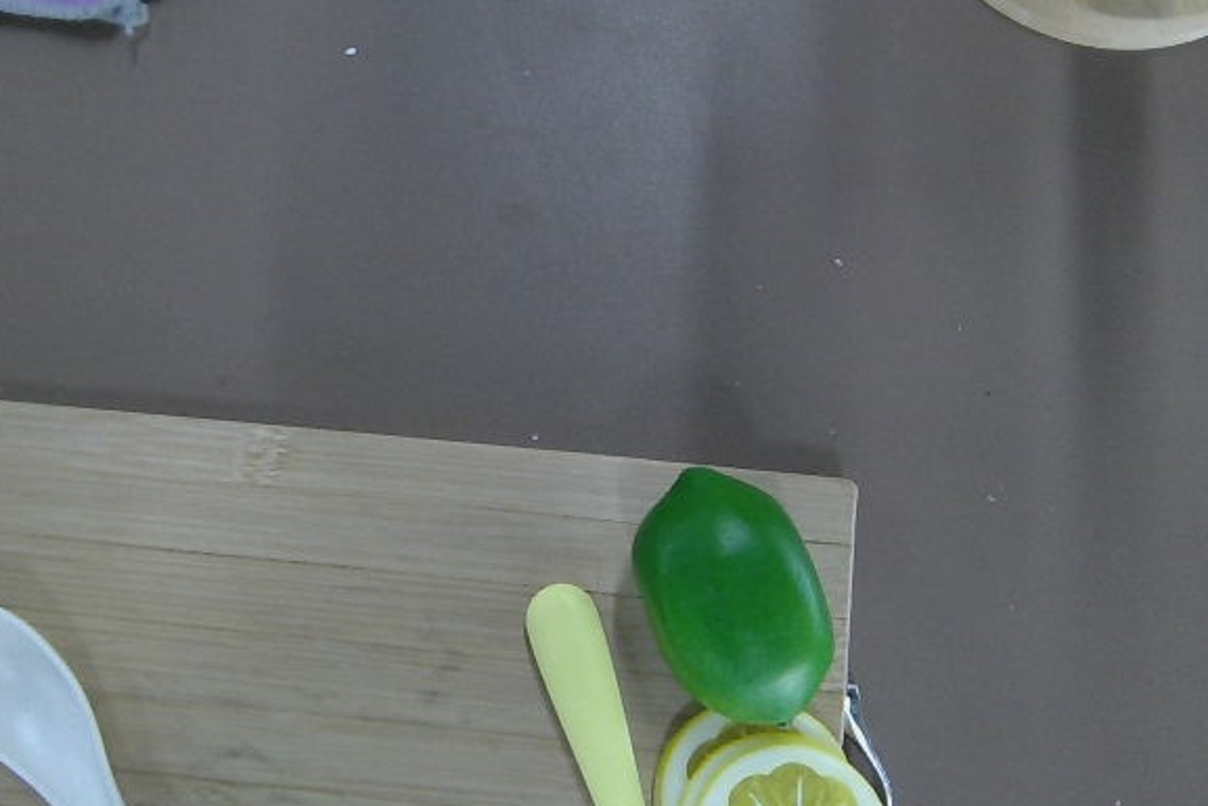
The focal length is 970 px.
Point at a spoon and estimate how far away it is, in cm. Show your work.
Pixel: (564, 622)
Edges: (574, 755), (628, 737)
Apparent size = √((628 - 574)² + (755 - 737)²) = 57 px
Physical size ≈ 1.7 cm
Distance from the camera = focal length × physical size / apparent size = 970 × 1.7 / 57 = 28.9 cm
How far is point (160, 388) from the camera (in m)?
0.325
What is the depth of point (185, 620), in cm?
30.1
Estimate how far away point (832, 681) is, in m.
0.295
